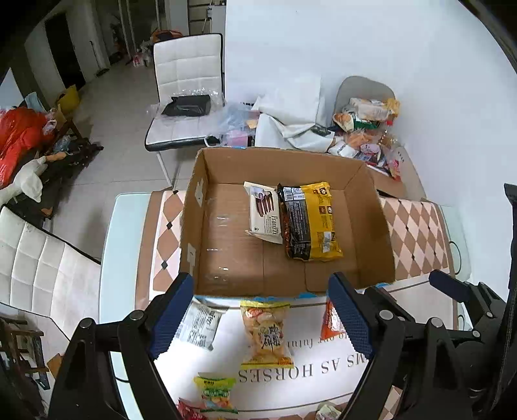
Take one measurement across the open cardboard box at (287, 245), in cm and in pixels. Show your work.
Real size ≈ 26.2 cm
Endpoints: (287, 150), (287, 297)
Size in the image = 297 - 150 = 147 px
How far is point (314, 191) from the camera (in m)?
0.390
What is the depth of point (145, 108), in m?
1.516
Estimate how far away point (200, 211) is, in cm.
35.3
